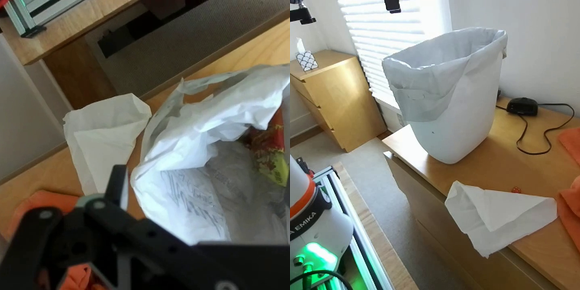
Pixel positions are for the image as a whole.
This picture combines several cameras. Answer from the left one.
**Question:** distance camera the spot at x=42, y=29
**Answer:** 54.9 cm

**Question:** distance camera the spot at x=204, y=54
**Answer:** 118.9 cm

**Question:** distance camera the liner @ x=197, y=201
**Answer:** 38.8 cm

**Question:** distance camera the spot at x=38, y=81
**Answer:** 123.4 cm

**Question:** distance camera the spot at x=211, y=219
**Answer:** 37.8 cm

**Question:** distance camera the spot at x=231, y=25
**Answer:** 114.4 cm

